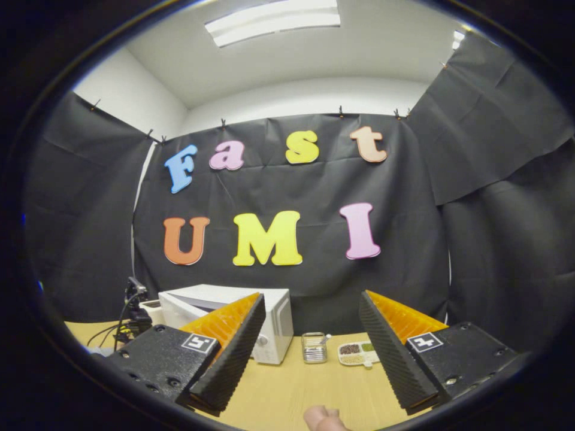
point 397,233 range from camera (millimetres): 791
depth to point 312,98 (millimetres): 1302
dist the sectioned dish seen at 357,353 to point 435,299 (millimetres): 527
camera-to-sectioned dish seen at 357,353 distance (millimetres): 438
